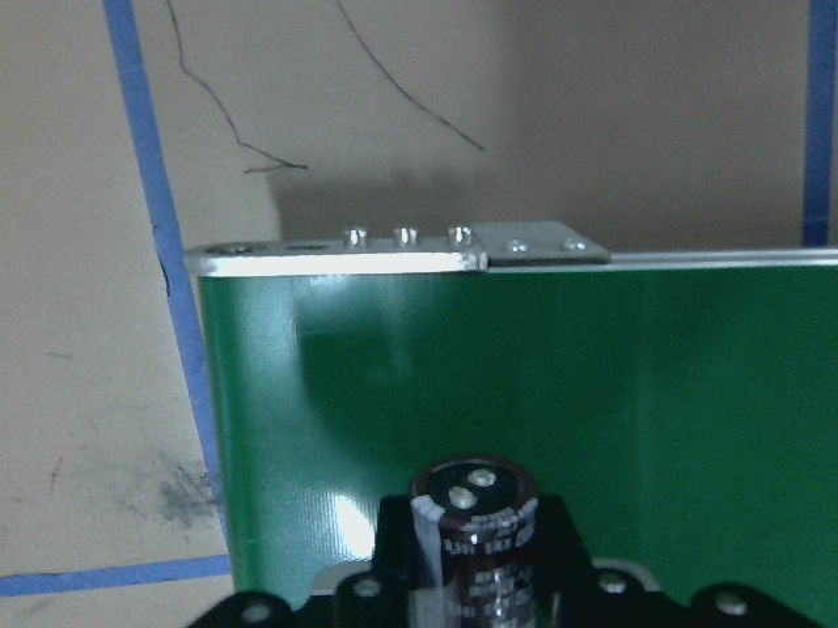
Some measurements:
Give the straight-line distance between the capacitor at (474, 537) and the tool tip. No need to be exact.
That's about 3 centimeters.
